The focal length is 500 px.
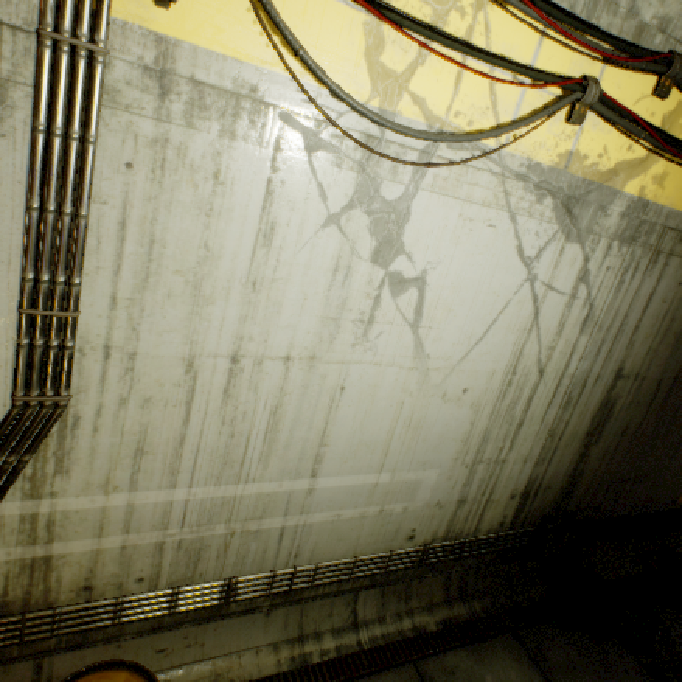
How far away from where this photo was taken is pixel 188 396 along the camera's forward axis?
13.2 feet

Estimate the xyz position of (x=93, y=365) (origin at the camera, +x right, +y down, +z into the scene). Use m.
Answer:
(-1.69, 0.15, 3.64)

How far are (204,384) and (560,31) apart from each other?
3.93 meters

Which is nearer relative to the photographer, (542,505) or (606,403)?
(606,403)

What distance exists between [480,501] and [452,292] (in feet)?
9.57

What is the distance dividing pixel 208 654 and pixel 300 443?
2.38m

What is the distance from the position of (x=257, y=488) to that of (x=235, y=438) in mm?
618

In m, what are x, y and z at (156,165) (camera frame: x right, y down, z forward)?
(-1.15, -1.12, 3.18)

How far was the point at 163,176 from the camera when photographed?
3.22 metres

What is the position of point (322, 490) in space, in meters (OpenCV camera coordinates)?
(-0.15, 1.43, 4.99)

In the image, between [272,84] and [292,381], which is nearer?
[272,84]

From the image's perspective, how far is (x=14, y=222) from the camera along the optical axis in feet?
10.1

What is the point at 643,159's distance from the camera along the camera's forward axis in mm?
4589

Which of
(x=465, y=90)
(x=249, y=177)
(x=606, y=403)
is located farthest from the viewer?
(x=606, y=403)

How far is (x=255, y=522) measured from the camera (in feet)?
15.9

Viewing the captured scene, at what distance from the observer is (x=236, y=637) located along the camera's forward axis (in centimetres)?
536

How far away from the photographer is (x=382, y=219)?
3.90 m

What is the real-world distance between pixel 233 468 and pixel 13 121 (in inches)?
117

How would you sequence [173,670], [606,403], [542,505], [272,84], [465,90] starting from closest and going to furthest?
[272,84], [465,90], [173,670], [606,403], [542,505]

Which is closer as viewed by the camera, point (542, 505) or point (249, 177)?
point (249, 177)

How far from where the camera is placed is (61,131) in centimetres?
291

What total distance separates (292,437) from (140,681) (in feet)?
6.44

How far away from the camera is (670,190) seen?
491 cm
